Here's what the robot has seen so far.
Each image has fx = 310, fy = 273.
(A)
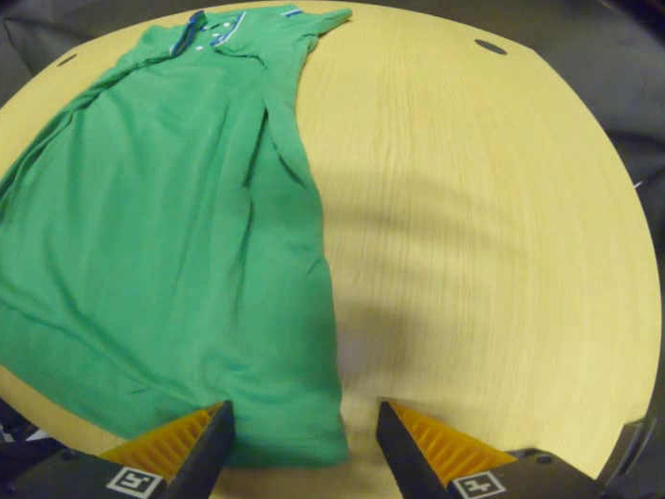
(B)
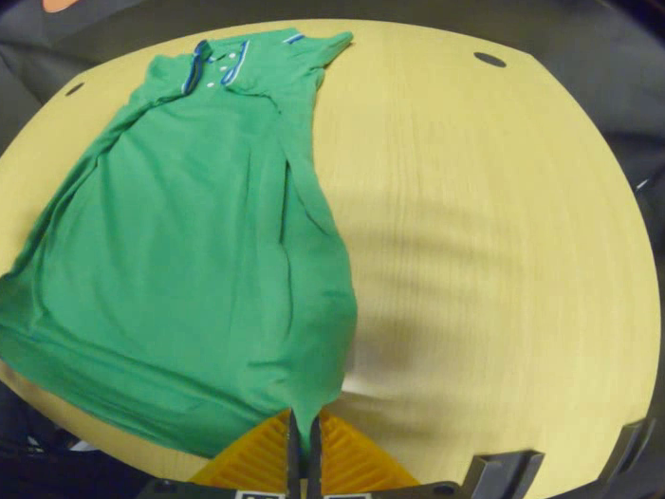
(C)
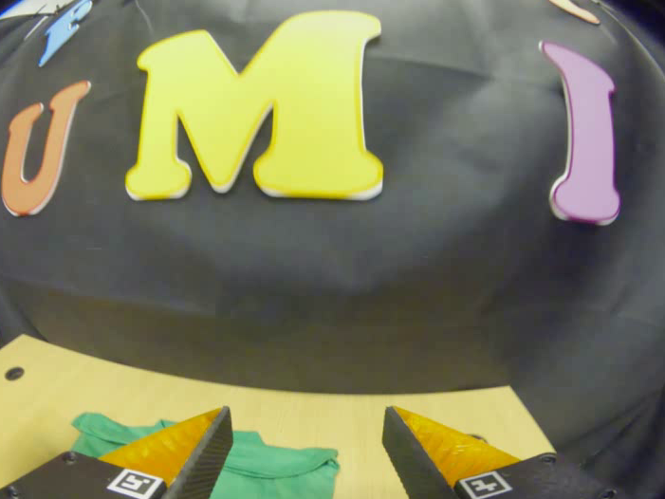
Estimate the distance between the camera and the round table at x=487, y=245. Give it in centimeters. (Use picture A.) 17.0
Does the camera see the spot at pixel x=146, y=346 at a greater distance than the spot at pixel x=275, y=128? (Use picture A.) nope
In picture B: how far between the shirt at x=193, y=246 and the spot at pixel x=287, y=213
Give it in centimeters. 7.4
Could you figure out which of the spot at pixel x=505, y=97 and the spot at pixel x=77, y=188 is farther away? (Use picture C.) spot at pixel x=77, y=188
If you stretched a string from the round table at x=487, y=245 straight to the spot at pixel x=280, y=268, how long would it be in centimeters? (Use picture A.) 12.4
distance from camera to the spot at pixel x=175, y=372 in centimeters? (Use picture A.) 12.8
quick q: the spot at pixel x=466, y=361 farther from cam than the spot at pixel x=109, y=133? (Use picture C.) yep
